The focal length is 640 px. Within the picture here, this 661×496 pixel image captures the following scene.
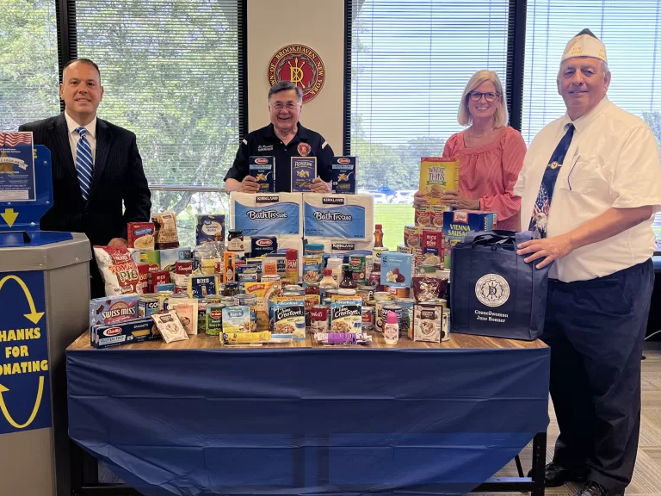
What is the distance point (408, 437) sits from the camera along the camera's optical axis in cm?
213

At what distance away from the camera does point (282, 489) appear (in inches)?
84.4

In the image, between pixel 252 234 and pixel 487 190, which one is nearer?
pixel 252 234

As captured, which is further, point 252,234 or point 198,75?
point 198,75

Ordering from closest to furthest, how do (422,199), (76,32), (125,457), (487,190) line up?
(125,457), (422,199), (487,190), (76,32)

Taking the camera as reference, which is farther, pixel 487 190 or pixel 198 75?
pixel 198 75

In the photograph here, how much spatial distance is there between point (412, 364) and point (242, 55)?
12.0 ft

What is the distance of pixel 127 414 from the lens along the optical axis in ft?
6.90

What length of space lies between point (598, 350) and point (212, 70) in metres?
3.74

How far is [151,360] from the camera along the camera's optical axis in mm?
2083

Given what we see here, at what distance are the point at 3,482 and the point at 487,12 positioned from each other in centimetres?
462

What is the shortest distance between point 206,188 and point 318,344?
326 cm

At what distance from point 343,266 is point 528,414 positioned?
85 centimetres

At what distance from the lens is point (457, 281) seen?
2.22 metres

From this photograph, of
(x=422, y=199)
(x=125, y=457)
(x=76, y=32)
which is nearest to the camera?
(x=125, y=457)

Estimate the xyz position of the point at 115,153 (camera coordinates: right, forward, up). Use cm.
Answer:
(-108, 320, 48)

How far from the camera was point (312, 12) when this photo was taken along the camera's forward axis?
4.71m

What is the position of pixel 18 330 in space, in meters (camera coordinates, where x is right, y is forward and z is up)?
(-1.07, 2.17, -0.28)

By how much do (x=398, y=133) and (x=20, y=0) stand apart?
3.12 metres

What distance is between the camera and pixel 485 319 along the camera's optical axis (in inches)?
86.9

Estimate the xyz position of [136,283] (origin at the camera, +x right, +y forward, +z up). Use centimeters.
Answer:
(-73, 239, -13)

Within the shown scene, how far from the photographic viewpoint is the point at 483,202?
304 centimetres

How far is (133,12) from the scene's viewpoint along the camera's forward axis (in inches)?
194
